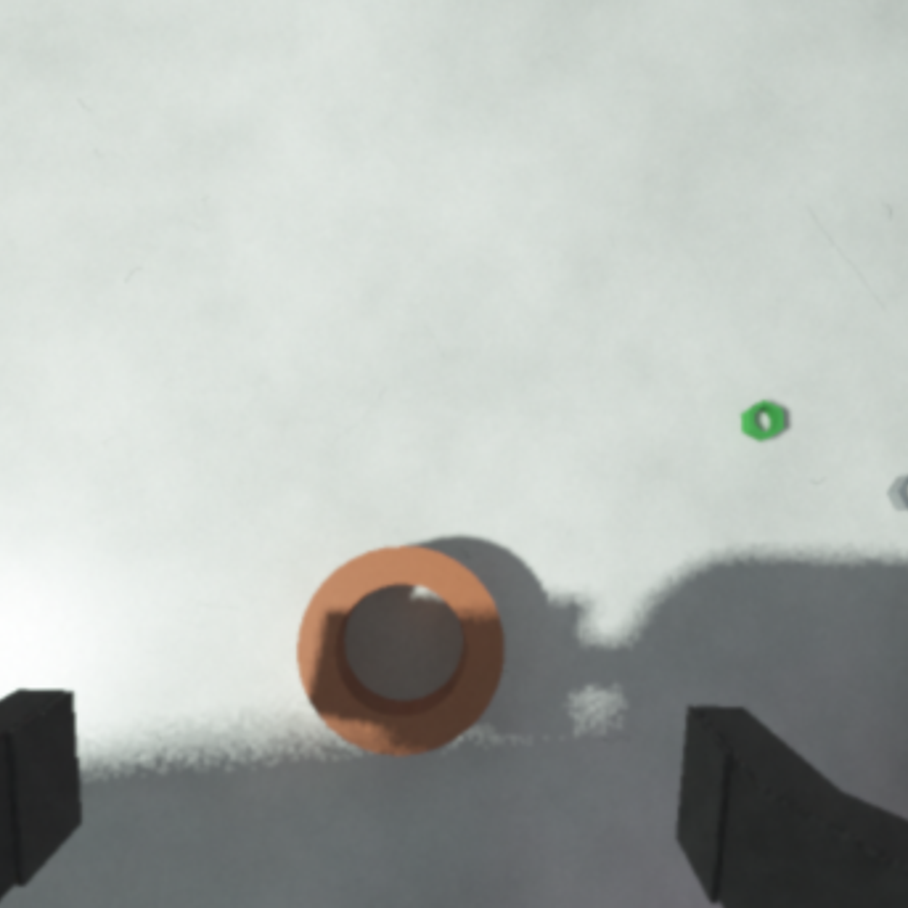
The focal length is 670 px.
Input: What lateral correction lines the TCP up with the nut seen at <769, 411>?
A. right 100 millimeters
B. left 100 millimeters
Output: A. right 100 millimeters
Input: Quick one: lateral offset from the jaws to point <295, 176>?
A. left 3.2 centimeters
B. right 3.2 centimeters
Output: A. left 3.2 centimeters
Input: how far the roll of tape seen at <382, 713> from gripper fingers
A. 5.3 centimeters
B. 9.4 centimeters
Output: A. 5.3 centimeters
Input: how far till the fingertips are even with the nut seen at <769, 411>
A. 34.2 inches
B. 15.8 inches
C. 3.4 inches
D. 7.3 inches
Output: C. 3.4 inches
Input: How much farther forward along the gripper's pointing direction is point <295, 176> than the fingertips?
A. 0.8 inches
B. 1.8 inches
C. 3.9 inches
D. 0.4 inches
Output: C. 3.9 inches
